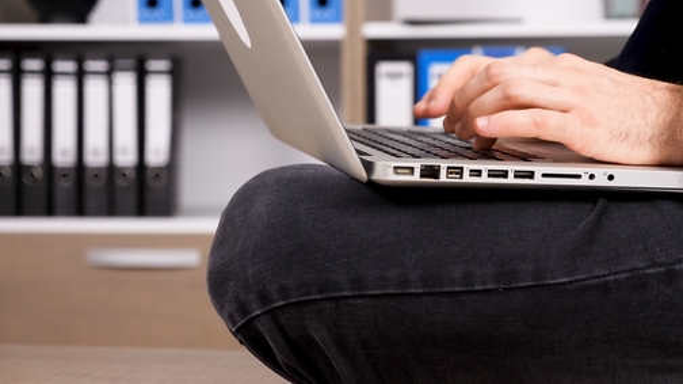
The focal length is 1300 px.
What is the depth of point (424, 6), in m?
2.789
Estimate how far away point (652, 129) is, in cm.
131.3
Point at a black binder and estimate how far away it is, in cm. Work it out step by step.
Position in the image: (65, 133)
Endpoints: (64, 53), (65, 215)
Span in the image = √((65 − 64)² + (215 − 53)²) = 162 px
Actual span ≈ 31.3 cm
Distance = focal length × actual span / span in the image = 1300 × 31.3 / 162 = 251.2 cm
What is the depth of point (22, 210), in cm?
255.8
